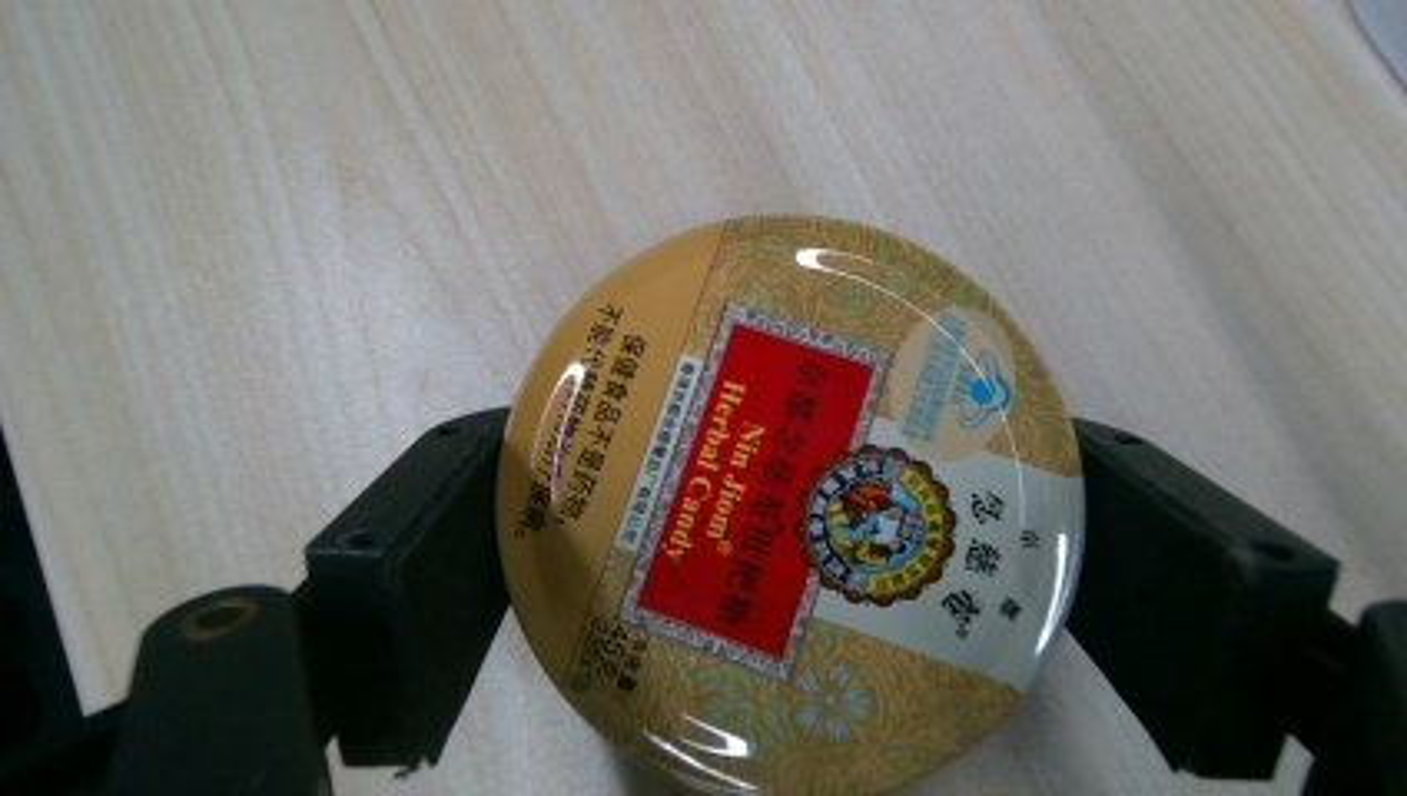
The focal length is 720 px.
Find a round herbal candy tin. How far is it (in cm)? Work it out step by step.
Pixel: (794, 495)
Edges: (499, 504), (1080, 504)
Span in the image = 1080 − 499 = 581 px
Physical span ≈ 5.8 cm
Distance from the camera = focal length × physical span ÷ span in the image = 720 × 5.8 ÷ 581 = 7.2 cm
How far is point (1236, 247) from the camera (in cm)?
11.2
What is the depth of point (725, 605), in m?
0.071
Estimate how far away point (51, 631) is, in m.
0.117
